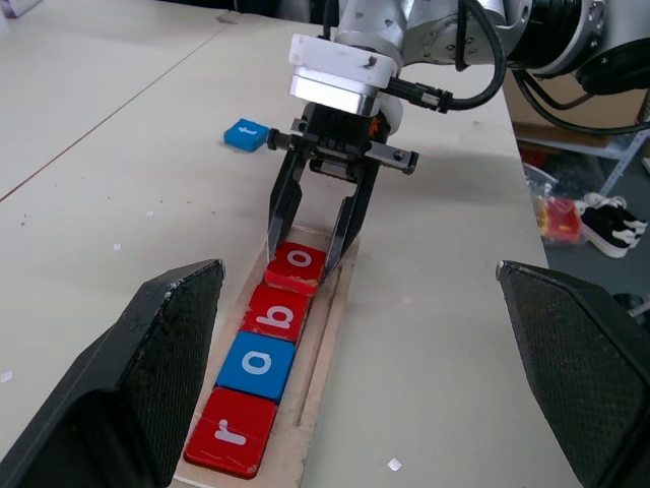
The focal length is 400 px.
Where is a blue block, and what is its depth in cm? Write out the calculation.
Location: (256, 368)
Endpoints: (228, 356), (288, 374)
Size in the image = sqrt((288 - 228)**2 + (374 - 356)**2) = 63 px
Real size ~ 3.0 cm
Depth = focal length * real size / size in the image = 400 * 3.0 / 63 = 19.0 cm
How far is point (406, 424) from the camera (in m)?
0.182
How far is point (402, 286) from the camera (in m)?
0.242
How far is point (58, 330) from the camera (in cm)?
19.7
